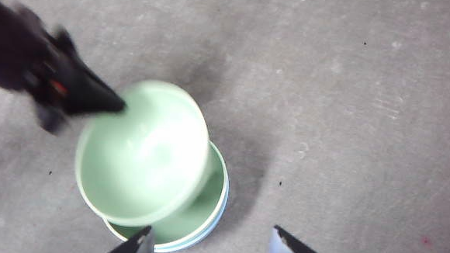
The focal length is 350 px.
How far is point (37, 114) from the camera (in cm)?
31.8
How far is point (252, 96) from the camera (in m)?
0.471
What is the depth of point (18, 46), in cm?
27.2
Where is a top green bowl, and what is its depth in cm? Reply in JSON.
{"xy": [142, 154], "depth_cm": 36.4}
